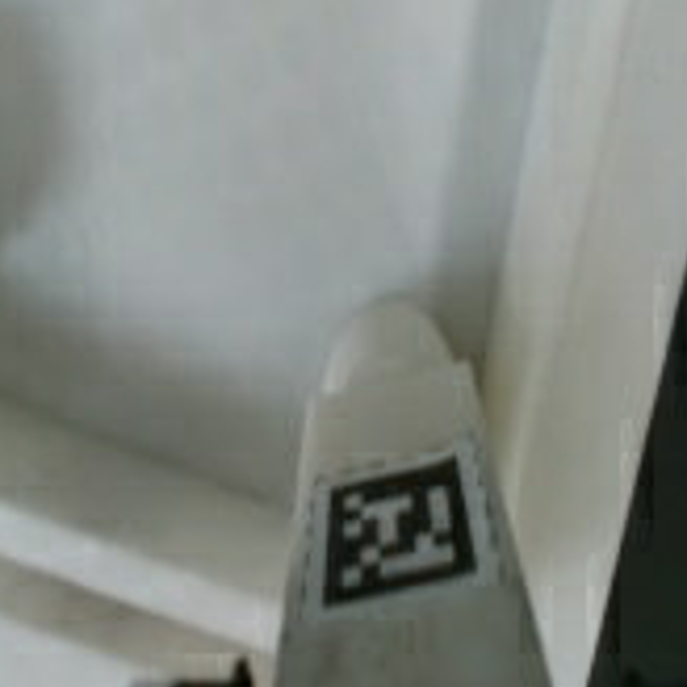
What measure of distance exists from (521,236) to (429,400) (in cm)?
3.7

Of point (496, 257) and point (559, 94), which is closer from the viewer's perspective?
point (559, 94)

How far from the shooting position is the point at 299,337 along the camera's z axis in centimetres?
15.0

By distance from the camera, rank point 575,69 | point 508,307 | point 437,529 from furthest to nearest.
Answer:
point 508,307 > point 575,69 > point 437,529

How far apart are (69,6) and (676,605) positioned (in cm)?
16.1

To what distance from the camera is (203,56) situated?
141 mm

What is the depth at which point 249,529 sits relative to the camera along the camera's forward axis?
0.147 m

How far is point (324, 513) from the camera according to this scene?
0.097 meters

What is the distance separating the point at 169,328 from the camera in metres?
0.150

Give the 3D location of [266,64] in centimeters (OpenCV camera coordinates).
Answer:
(-1.6, -3.3, 14.1)

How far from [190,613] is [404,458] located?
52 mm

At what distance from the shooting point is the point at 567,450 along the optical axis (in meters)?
0.126

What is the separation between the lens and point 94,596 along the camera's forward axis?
13.9 cm

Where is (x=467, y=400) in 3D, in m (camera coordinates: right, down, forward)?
(0.021, 0.005, 0.111)

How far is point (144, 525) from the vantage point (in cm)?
13.8

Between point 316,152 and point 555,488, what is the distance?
0.209ft

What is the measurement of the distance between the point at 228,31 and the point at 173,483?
56 mm

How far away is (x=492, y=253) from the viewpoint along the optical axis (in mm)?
147

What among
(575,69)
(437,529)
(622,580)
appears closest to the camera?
(437,529)

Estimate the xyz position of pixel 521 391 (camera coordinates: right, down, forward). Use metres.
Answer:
(0.034, 0.005, 0.125)

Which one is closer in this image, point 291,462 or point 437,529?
point 437,529

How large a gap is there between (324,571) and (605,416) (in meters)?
0.066
